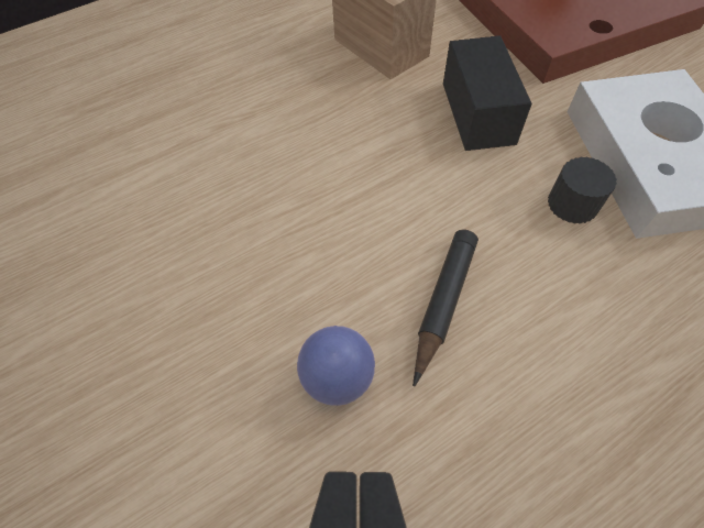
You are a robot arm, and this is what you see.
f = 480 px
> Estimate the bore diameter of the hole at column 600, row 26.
~20mm
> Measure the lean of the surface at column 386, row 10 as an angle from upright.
~1°
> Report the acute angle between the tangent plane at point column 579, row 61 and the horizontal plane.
~90°
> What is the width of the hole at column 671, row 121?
~41mm
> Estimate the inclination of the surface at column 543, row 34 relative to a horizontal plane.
~0°
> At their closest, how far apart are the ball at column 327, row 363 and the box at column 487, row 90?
~180mm
